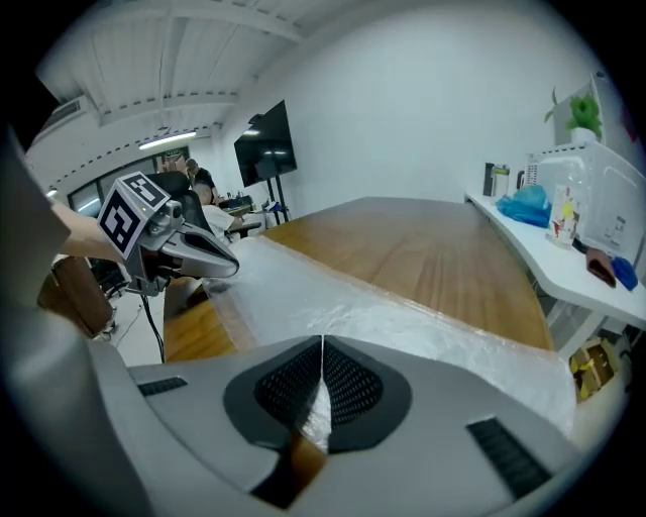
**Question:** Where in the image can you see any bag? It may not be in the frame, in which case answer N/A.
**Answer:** (333, 304)

